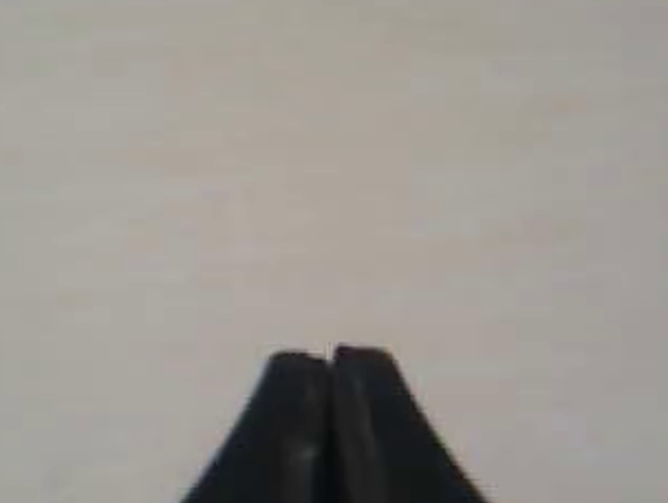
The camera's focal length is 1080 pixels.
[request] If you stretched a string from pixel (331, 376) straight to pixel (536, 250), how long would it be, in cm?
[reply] My estimate is 31.8 centimeters.
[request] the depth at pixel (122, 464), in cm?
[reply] I'd estimate 32.6 centimeters.
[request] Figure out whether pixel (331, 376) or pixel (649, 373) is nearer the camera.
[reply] Looks like pixel (331, 376).
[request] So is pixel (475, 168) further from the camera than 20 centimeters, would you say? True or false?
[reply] True.
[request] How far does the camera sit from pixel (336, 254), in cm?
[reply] Looks like 40.5 centimeters.
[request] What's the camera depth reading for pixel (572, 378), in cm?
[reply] Close to 37.3 centimeters.
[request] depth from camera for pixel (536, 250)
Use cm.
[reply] Looks like 41.9 centimeters.
